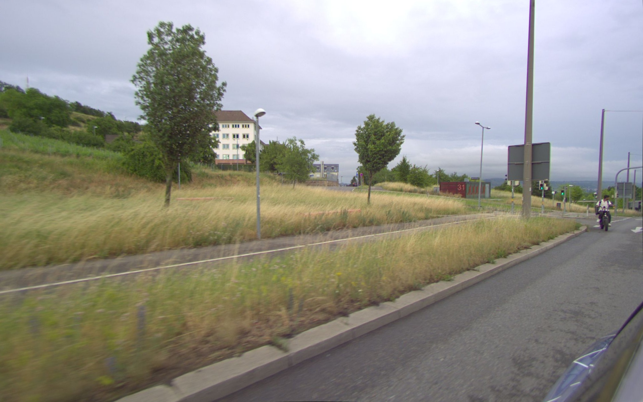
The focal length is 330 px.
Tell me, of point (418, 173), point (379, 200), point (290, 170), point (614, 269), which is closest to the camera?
point (614, 269)

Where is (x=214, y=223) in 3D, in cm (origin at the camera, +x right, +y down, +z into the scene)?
(-335, 84, 1089)

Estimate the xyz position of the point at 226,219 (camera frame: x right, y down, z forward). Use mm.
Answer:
(-3137, 744, 11464)

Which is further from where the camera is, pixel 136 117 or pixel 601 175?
pixel 601 175

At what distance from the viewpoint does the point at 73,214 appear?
9.95 metres

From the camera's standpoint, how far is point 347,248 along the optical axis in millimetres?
8402

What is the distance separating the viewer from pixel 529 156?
653 inches

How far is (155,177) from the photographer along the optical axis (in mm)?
35164

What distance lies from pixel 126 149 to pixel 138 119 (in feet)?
86.9

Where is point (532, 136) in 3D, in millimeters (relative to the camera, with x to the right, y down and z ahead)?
(10650, -2903, 16468)

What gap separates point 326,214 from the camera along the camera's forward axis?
13711mm

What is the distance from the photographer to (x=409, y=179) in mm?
69849

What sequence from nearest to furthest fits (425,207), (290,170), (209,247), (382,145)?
(209,247), (382,145), (425,207), (290,170)

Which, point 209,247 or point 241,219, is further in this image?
point 241,219

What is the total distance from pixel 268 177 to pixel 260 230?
4884cm

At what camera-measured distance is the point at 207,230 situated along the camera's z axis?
32.7ft

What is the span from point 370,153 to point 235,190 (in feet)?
38.8

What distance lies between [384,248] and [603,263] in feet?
16.3

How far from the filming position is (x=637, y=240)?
11.6m

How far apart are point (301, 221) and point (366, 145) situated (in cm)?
1049

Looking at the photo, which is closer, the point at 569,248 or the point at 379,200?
the point at 569,248

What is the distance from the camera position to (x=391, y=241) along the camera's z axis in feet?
27.3

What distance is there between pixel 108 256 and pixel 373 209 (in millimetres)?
12999
